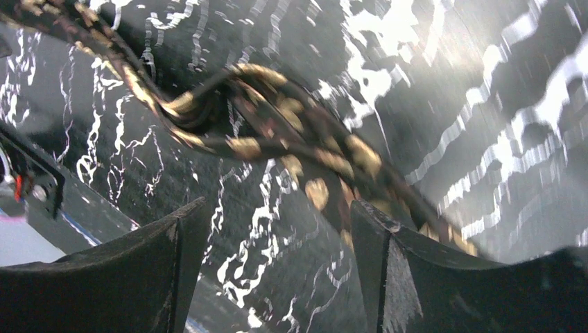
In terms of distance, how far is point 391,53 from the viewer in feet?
0.63

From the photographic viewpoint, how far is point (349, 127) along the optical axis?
0.698 ft

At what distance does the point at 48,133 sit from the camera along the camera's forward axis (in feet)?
1.13

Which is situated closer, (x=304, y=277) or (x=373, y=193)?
(x=373, y=193)

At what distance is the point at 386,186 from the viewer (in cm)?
21.3

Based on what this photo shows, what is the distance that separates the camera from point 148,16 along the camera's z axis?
0.829 feet

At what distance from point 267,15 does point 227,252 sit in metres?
0.21

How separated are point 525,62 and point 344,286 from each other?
7.74 inches

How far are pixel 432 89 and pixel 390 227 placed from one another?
123 mm

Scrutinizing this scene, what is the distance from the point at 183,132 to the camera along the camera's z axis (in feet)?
0.68

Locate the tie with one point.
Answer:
(278, 139)

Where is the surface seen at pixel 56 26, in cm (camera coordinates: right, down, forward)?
(-23.4, -14.1, 29.3)

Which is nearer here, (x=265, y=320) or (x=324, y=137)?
(x=324, y=137)

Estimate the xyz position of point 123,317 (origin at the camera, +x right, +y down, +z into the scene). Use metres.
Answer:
(-0.042, 0.036, 0.073)

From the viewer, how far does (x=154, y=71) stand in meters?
0.27

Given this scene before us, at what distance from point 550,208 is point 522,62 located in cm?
8.8

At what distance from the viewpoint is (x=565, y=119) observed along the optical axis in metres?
0.17
